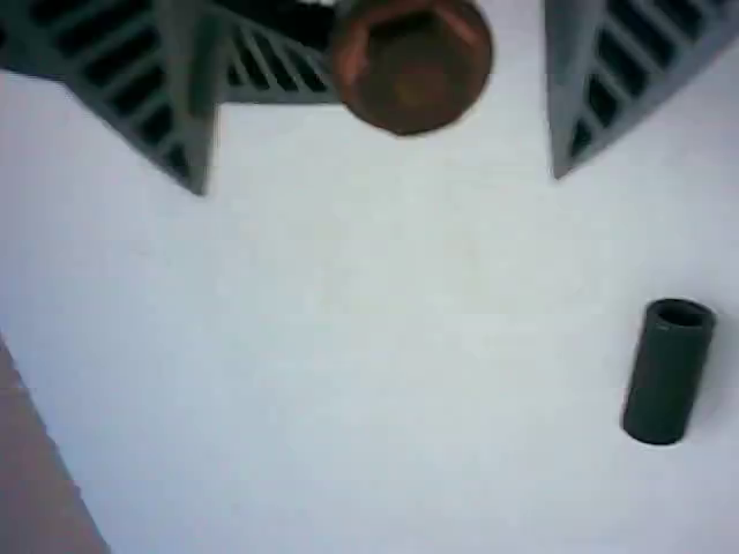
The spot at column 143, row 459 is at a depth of 0.23m.
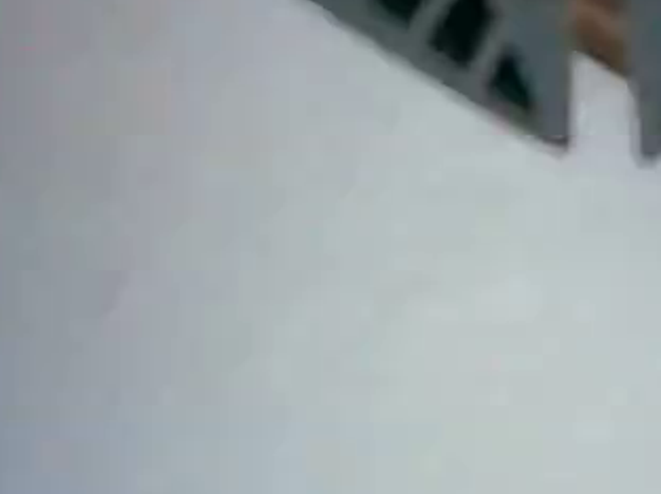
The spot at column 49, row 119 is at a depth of 0.26m.
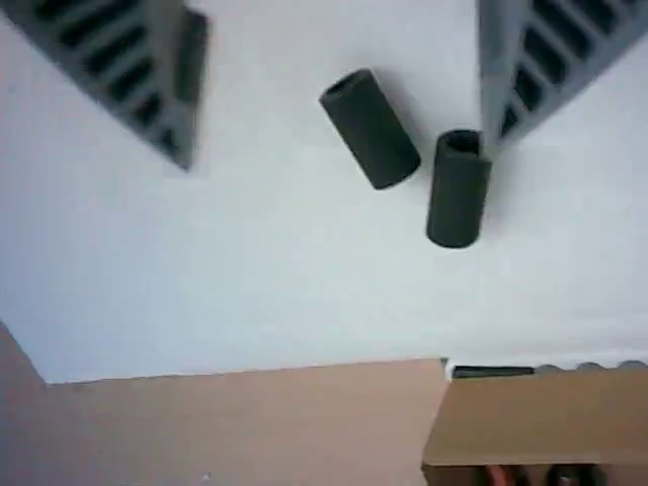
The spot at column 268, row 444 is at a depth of 0.24m.
